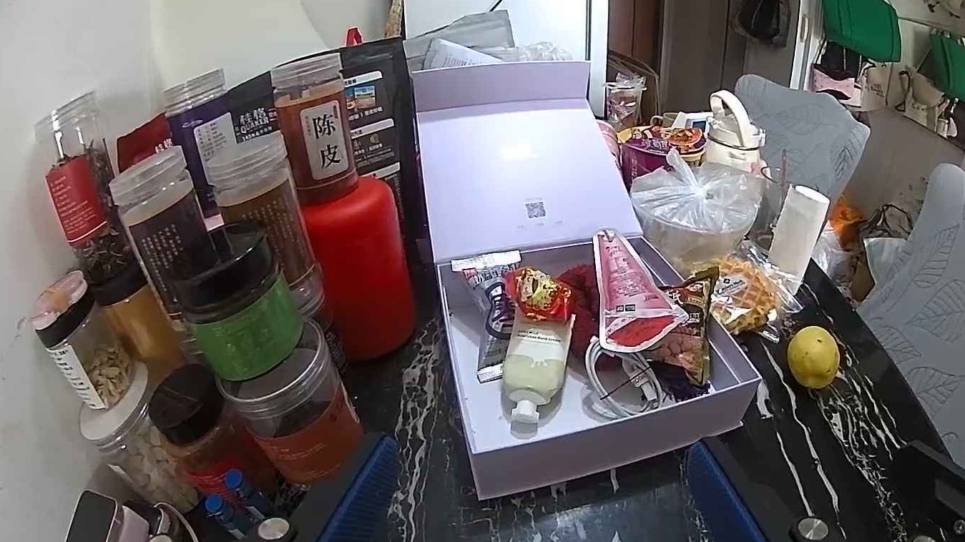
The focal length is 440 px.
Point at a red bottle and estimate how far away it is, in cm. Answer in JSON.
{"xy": [355, 234], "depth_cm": 32.1}
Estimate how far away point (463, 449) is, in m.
0.33
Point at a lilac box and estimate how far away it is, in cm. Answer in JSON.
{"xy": [518, 169], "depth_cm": 47.0}
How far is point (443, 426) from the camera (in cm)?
34.3
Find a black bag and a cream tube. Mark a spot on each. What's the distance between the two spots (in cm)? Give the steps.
Black bag: pixel (765, 11), depth ~ 158.6 cm
Cream tube: pixel (531, 379), depth ~ 33.9 cm
Gap across the image ~ 196.2 cm
Depth gap = 158.6 - 33.9 = 124.7 cm
Distance = sqrt(gap across the image**2 + depth gap**2) = sqrt(196.2**2 + 124.7**2) = 232.5 cm
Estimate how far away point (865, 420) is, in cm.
32.9
